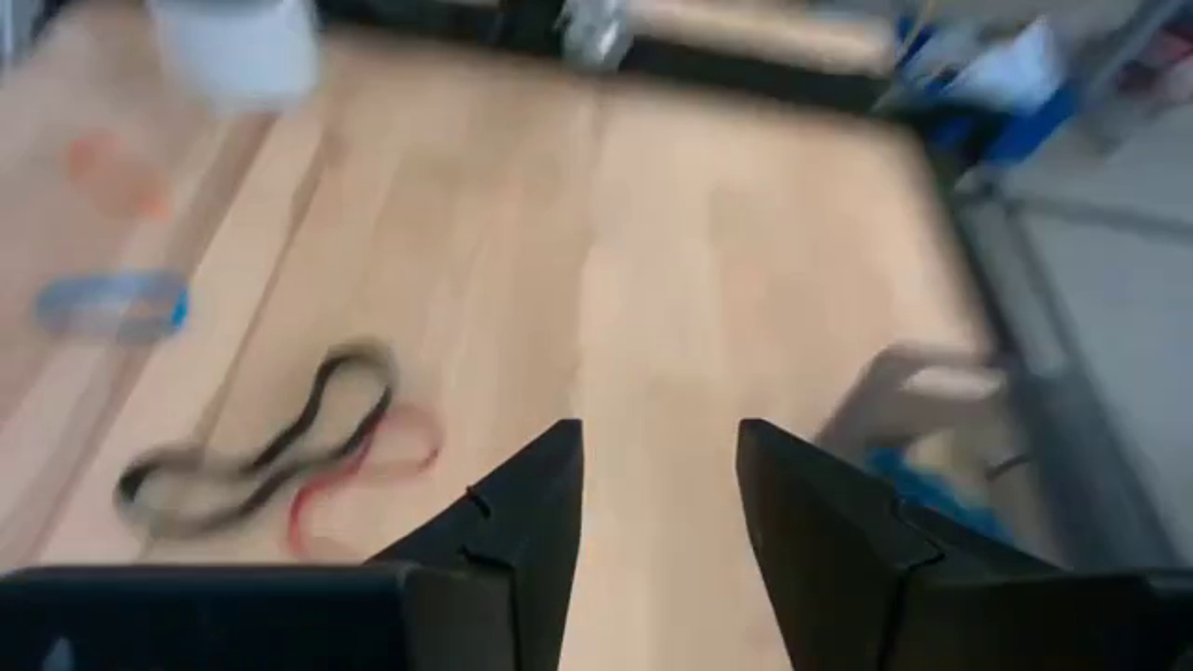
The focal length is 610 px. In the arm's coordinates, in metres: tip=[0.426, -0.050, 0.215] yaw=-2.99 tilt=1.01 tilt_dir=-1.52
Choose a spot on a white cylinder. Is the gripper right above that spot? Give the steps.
White cylinder: at (237, 45)
Going straight down, the gripper lands at: (549, 656)
Offset right in the picture ≈ -0.237 m
Offset up in the picture ≈ 0.346 m
Picture right, in the arm's axes = (cos(yaw), sin(yaw)) = (cos(-2.99), sin(-2.99)) = (-0.989, -0.151)
Picture up, in the arm's axes = (-sin(yaw), cos(yaw)) = (0.151, -0.989)
Move = offset right × picture right + offset up × picture up = -0.237 × (-0.989, -0.151) + 0.346 × (0.151, -0.989) = (0.287, -0.306) m
Goal = tip + move = (0.426, -0.050) + (0.287, -0.306) = (0.713, -0.356) m
Length of the move = √(0.287² + (-0.306)²) = 0.420 m
Lined up (within 0.02 m)? 0.420 ≥ 0.02, so no
